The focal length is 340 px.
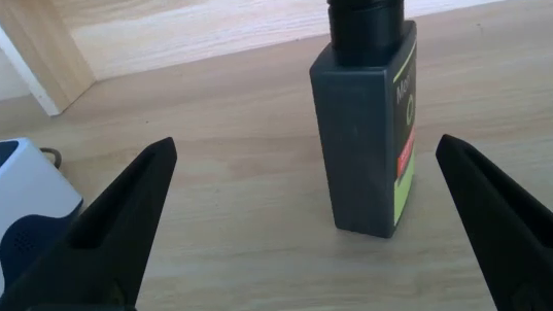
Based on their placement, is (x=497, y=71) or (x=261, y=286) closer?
(x=261, y=286)

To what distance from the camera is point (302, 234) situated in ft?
0.65

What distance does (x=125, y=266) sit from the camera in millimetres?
81

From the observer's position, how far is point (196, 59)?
0.51 metres

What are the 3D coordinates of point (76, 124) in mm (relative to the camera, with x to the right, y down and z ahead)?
(-239, -37, 409)

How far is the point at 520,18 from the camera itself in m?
0.38

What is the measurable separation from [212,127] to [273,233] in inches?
6.20

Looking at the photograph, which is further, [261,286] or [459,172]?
[261,286]

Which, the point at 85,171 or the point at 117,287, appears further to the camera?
the point at 85,171

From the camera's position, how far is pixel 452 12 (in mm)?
439

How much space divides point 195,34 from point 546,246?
1.594ft

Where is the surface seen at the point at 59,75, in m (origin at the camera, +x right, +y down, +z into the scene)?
(-0.286, -0.105, 0.450)

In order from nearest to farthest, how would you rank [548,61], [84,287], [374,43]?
[84,287]
[374,43]
[548,61]

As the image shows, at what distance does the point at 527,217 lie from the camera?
0.266 feet

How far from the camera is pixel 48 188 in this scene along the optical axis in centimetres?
23.2

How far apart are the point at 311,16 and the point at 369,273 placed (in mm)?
386

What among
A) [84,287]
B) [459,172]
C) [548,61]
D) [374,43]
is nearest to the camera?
[84,287]

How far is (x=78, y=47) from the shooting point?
0.50m

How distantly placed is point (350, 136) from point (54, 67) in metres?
0.45

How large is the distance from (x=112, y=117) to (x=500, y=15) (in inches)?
18.79

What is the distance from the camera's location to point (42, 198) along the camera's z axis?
0.741ft

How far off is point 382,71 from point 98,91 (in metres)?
0.47

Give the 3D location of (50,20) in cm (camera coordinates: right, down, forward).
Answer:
(-29.6, -17.8, 45.1)
